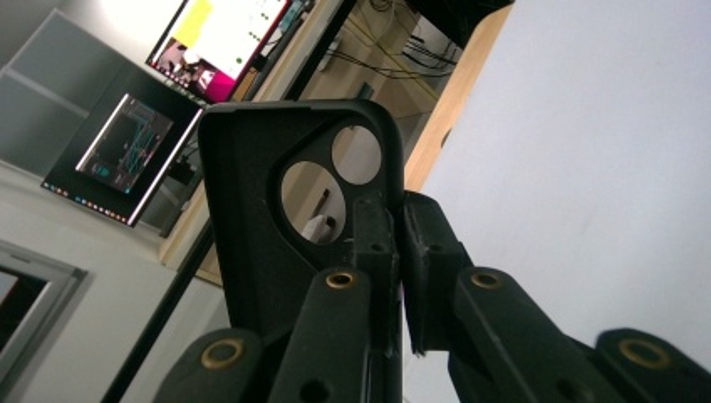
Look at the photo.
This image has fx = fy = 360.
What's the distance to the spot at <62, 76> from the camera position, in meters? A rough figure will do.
1.63 m
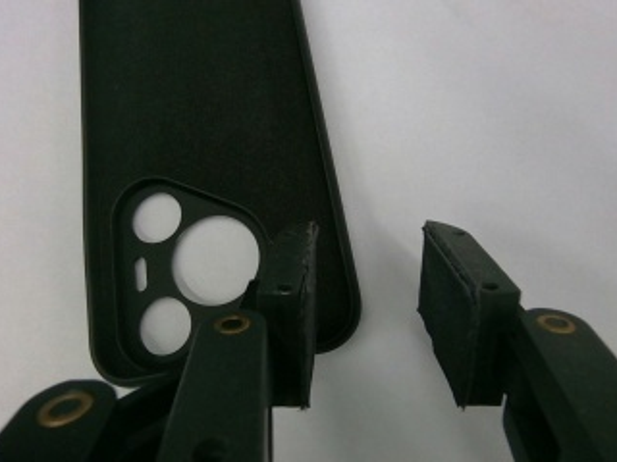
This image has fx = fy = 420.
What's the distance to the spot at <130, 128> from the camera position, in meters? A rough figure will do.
0.15 m
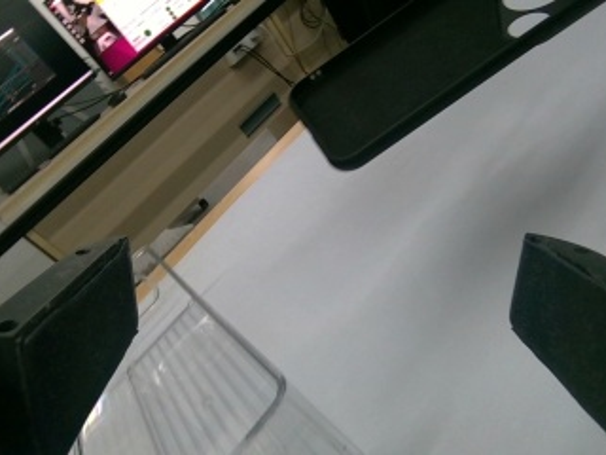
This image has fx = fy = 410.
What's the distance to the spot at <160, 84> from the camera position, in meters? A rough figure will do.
1.37 m
